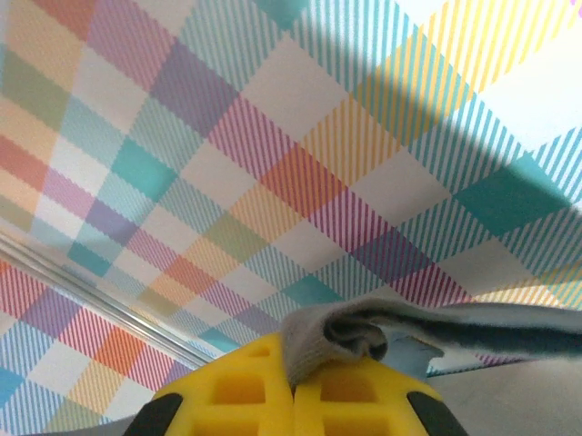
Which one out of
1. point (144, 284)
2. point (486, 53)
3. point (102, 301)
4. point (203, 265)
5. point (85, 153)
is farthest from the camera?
point (102, 301)

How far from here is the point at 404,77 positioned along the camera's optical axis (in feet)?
1.161

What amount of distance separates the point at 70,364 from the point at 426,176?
820mm

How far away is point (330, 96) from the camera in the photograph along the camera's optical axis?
387 mm

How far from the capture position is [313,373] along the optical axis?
70mm

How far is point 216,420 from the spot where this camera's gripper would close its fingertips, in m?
0.037

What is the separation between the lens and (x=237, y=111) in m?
0.429

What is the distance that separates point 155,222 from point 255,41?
372mm

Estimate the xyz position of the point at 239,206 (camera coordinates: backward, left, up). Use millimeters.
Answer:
(-539, 71, 19)

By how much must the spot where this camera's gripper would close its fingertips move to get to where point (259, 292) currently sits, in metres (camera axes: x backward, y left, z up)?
(-0.587, 0.053, -0.103)

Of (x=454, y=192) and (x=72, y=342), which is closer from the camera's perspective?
(x=454, y=192)

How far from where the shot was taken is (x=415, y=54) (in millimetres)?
338

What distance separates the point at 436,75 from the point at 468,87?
3.3 cm

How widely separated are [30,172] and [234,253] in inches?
15.10

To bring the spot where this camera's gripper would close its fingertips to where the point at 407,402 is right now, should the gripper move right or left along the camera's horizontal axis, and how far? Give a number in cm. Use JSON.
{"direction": "right", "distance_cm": 1.9}

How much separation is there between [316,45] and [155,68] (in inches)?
7.69

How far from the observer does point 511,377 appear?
1.895ft

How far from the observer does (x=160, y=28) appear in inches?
15.09

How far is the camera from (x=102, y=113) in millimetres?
486

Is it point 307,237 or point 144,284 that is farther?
point 144,284

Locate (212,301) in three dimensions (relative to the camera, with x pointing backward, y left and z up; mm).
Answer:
(-753, 157, -173)

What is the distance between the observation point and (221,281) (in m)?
0.691

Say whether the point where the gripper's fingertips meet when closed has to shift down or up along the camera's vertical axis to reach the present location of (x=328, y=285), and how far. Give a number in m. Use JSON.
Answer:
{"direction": "down", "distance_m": 0.078}

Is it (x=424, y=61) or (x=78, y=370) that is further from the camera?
(x=78, y=370)

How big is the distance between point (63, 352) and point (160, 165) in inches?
21.46

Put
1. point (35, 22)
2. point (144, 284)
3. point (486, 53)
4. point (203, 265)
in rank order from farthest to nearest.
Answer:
point (144, 284) → point (203, 265) → point (35, 22) → point (486, 53)

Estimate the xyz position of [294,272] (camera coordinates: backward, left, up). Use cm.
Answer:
(-61.0, -1.3, -9.0)
